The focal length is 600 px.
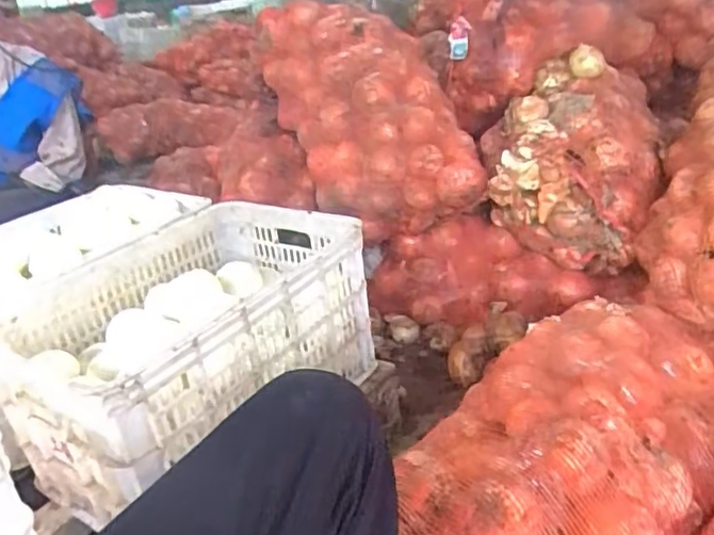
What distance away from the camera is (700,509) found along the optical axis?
69.3 cm

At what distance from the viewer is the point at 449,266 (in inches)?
52.09

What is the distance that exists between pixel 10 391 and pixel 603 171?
101.1 cm

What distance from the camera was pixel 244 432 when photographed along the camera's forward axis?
20.67 inches

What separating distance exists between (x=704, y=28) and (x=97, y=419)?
152.2 centimetres

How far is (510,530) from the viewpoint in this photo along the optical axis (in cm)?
60.7

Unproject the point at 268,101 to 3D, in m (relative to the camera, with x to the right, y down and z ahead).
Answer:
(-0.209, -0.391, 1.400)

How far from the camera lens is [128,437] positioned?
0.692 m

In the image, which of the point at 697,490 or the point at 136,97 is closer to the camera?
the point at 697,490

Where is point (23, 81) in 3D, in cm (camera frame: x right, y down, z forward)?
(-81.0, -45.4, 146.4)

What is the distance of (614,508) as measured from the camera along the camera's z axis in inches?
24.98

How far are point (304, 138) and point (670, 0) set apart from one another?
88.9cm

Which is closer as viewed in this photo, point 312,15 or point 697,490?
point 697,490

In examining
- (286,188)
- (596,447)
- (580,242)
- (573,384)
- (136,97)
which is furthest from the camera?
(136,97)

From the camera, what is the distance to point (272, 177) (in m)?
1.341

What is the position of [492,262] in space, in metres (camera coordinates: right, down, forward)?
(0.298, -0.011, 1.297)

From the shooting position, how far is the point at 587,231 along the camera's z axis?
3.720ft

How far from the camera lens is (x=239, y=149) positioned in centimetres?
140.4

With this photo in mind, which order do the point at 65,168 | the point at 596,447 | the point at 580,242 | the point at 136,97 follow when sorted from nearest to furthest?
the point at 596,447 < the point at 580,242 < the point at 65,168 < the point at 136,97

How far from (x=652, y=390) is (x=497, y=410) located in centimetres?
20.9

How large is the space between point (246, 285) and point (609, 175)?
0.687 meters

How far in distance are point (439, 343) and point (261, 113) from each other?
0.685 m
